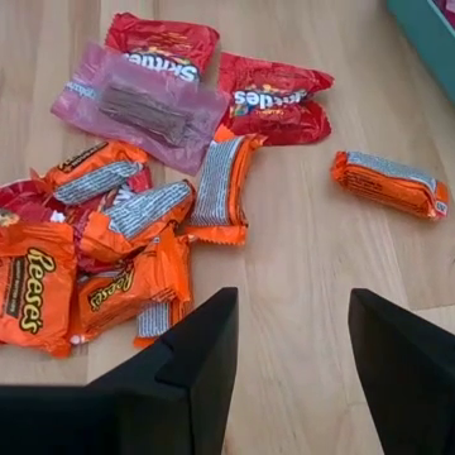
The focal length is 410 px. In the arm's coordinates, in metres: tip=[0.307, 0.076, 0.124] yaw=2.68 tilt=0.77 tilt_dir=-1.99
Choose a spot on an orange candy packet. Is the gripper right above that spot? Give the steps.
Orange candy packet: at (218, 221)
Spot straight below the gripper: (286, 355)
Gap right in the image ≈ -0.039 m
Gap up in the image ≈ 0.074 m
Image right, in the arm's axes = (cos(yaw), sin(yaw)) = (cos(2.68), sin(2.68)) = (-0.895, 0.445)
Image up, in the arm's axes = (-sin(yaw), cos(yaw)) = (-0.445, -0.895)
Move = gap right × image right + gap up × image up = -0.039 × (-0.895, 0.445) + 0.074 × (-0.445, -0.895) = (0.002, -0.084) m
New position = tip + move = (0.307, 0.076) + (0.002, -0.084) = (0.309, -0.008) m
Length of the move = √(0.002² + (-0.084)²) = 0.084 m
Lined up (within 0.02 m)? 0.084 ≥ 0.02, so no
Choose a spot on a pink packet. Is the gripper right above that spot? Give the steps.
Pink packet: at (172, 132)
Spot straight below the gripper: (286, 355)
Gap right in the image ≈ -0.074 m
Gap up in the image ≈ 0.144 m
Image right, in the arm's axes = (cos(yaw), sin(yaw)) = (cos(2.68), sin(2.68)) = (-0.895, 0.445)
Image up, in the arm's axes = (-sin(yaw), cos(yaw)) = (-0.445, -0.895)
Move = gap right × image right + gap up × image up = -0.074 × (-0.895, 0.445) + 0.144 × (-0.445, -0.895) = (0.002, -0.162) m
New position = tip + move = (0.307, 0.076) + (0.002, -0.162) = (0.309, -0.086) m
Length of the move = √(0.002² + (-0.162)²) = 0.162 m
Lined up (within 0.02 m)? 0.162 ≥ 0.02, so no
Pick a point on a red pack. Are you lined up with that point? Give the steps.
Red pack: at (271, 87)
Spot straight below the gripper: (286, 355)
Gap right in the image ≈ -0.007 m
Gap up in the image ≈ 0.178 m
Image right, in the arm's axes = (cos(yaw), sin(yaw)) = (cos(2.68), sin(2.68)) = (-0.895, 0.445)
Image up, in the arm's axes = (-sin(yaw), cos(yaw)) = (-0.445, -0.895)
Move = gap right × image right + gap up × image up = -0.007 × (-0.895, 0.445) + 0.178 × (-0.445, -0.895) = (-0.073, -0.162) m
New position = tip + move = (0.307, 0.076) + (-0.073, -0.162) = (0.234, -0.086) m
Length of the move = √((-0.073)² + (-0.162)²) = 0.178 m
Lined up (within 0.02 m)? 0.178 ≥ 0.02, so no
